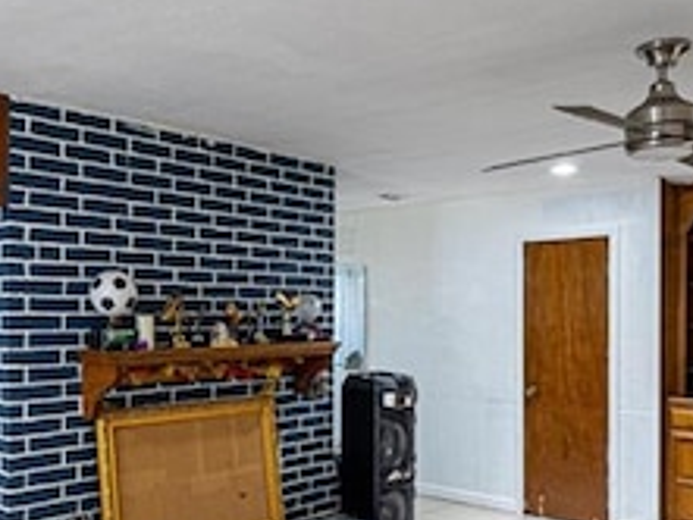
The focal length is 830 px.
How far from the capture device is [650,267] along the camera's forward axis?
5.79 meters

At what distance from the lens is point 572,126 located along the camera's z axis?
4.09m

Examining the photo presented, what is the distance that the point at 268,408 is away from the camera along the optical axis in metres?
4.50

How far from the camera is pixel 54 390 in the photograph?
3.47m

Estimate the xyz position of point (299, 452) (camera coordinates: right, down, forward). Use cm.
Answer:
(-30, 111, 474)

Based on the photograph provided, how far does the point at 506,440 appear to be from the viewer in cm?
637

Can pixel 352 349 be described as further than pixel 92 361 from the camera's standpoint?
Yes

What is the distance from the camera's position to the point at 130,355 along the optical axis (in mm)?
3601

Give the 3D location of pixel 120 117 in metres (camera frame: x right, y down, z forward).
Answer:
(-1.07, -0.66, 3.76)

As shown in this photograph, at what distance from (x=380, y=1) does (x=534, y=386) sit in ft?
14.4

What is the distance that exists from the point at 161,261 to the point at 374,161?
1.51 metres

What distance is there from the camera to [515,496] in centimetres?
633

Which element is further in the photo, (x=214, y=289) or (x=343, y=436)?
(x=343, y=436)

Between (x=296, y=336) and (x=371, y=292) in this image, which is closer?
(x=296, y=336)

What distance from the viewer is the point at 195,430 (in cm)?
411

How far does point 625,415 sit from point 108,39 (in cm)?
452

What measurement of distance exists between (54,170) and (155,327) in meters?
0.88

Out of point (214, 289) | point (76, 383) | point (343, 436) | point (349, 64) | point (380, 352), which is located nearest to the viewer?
point (349, 64)

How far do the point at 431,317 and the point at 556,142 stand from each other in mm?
2541

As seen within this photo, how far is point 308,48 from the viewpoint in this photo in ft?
9.19

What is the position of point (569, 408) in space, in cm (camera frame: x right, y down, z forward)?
(152, 106, 610)

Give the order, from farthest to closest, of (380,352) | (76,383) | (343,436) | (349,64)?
(380,352) → (343,436) → (76,383) → (349,64)

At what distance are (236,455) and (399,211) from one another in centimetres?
315
